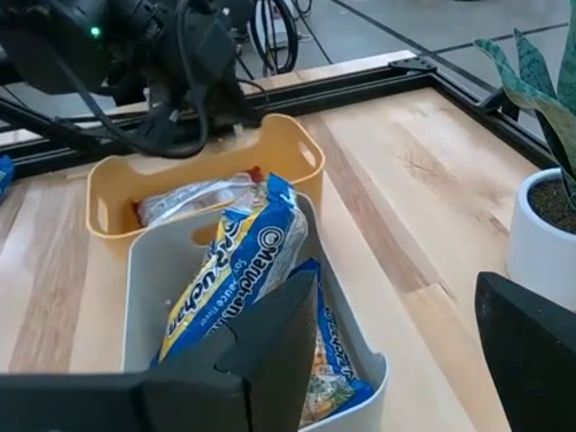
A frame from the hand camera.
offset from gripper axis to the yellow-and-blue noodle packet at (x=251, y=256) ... 73 mm left and 58 mm down
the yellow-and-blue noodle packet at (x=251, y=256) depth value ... 261 mm
